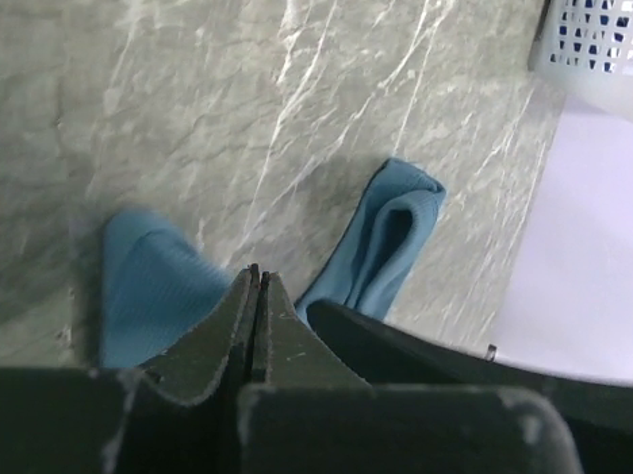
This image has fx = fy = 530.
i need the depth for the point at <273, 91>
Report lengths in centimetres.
19.8 cm
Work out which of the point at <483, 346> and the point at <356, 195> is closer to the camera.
the point at <356, 195>
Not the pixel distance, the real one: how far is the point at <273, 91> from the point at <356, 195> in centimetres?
9.6 cm
